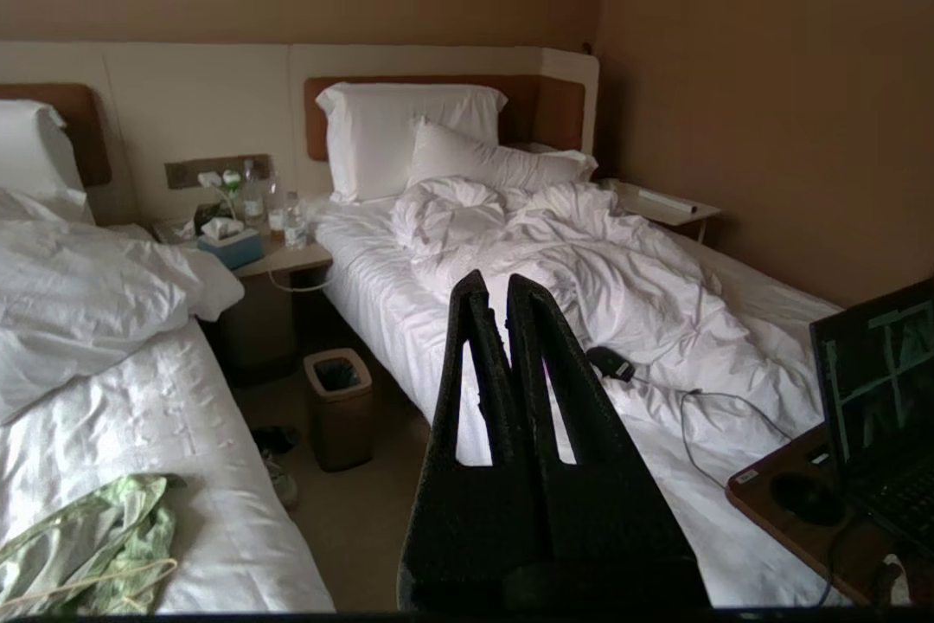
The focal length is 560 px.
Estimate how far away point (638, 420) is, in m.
1.088
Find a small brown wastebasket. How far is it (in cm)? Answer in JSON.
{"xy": [339, 406], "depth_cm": 163.1}
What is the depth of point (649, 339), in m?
1.220
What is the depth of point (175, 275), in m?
1.244
